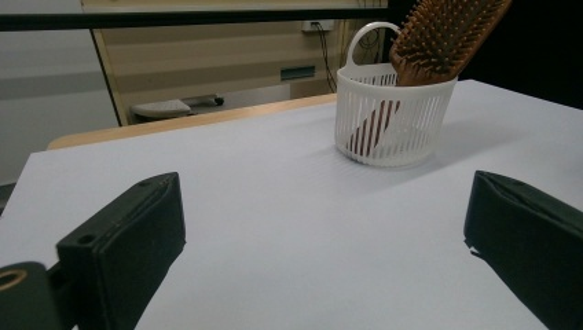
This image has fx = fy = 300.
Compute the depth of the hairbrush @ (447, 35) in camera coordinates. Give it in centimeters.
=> 30.9 centimeters.
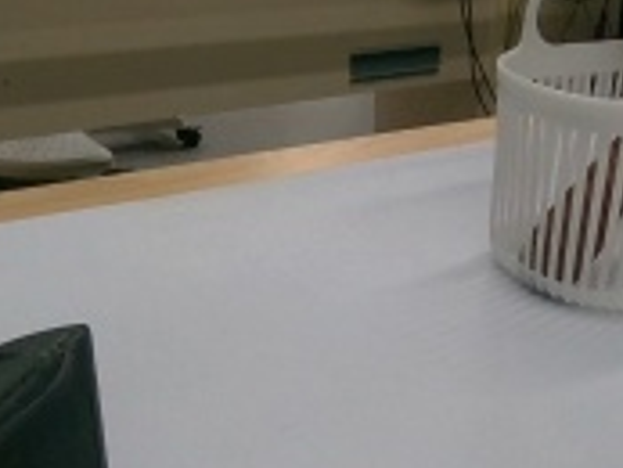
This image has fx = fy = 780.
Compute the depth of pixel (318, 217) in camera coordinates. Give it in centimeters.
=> 41.8 centimeters.
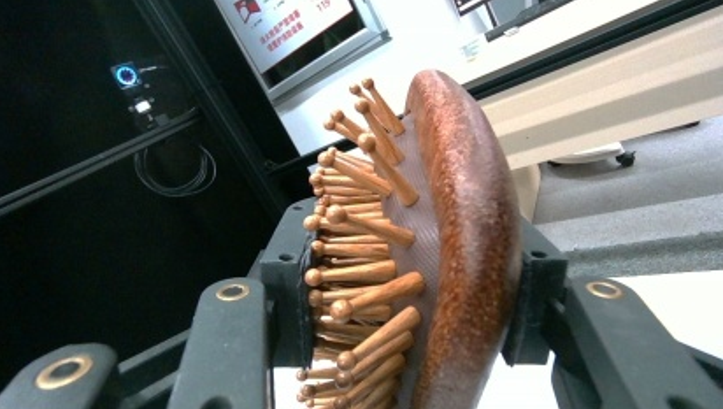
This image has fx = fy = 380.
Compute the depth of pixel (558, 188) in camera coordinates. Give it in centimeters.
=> 168.0 centimeters.
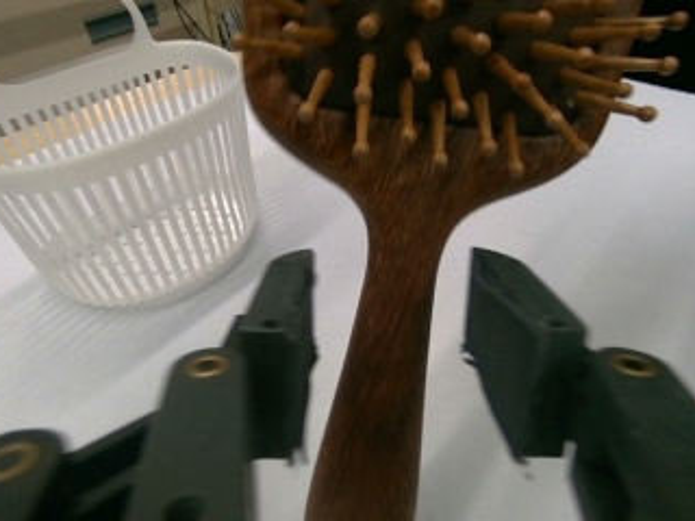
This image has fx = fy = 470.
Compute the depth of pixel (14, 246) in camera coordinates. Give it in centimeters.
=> 28.4 centimeters.
